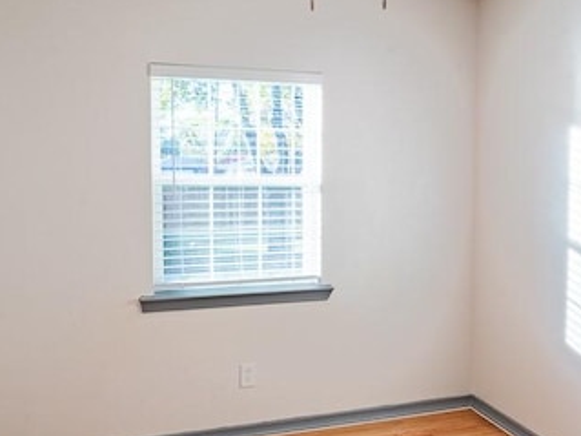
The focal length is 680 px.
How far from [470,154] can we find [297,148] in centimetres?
105

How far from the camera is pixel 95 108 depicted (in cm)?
337

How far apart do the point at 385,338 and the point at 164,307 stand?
125cm

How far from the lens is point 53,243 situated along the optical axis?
3.35 meters

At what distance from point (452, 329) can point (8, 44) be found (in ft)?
9.04

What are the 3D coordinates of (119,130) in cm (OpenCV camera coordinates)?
(-81, -42, 340)

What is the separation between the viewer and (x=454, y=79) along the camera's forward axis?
3.88 m

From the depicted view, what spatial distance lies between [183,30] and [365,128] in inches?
42.1

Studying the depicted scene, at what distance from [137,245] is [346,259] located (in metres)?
1.11

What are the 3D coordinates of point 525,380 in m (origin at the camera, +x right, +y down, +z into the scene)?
(1.25, 0.86, 3.48)

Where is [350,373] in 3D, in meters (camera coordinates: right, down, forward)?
(0.34, 0.87, 3.79)

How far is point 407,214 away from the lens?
3.85 metres

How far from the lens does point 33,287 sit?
3336mm

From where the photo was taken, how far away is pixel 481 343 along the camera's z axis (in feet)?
12.8

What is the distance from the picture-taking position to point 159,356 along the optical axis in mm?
3500

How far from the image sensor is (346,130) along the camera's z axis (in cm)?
371

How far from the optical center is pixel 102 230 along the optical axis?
3.40m

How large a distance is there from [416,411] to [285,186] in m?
1.53
